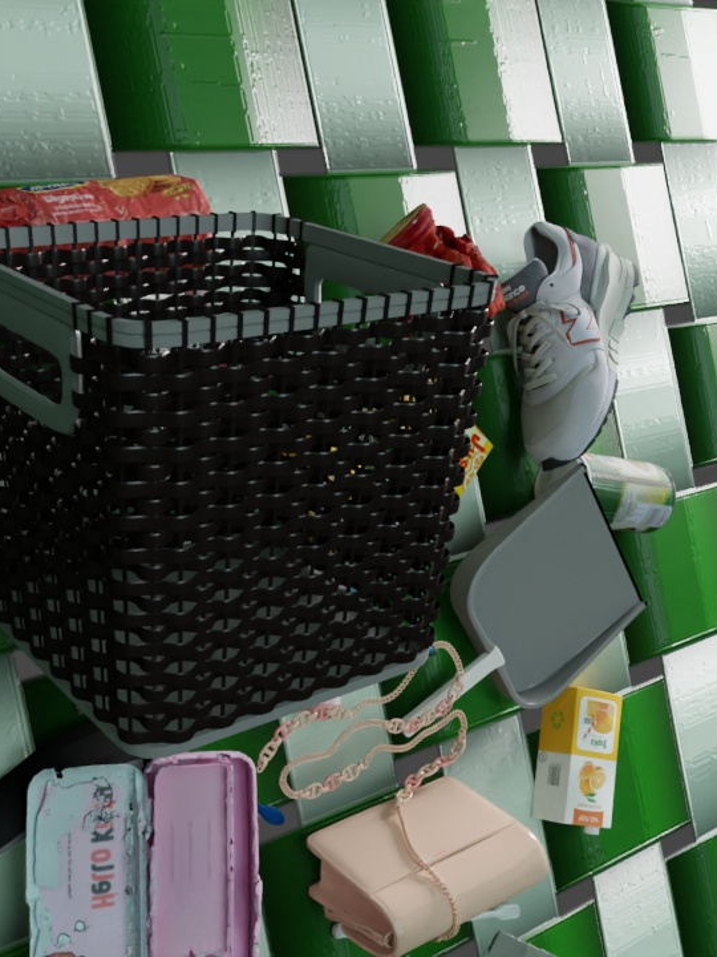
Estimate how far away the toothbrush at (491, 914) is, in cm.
98.4
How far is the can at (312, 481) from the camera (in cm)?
92.9
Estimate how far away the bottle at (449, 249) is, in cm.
99.8
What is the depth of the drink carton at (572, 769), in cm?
107.5
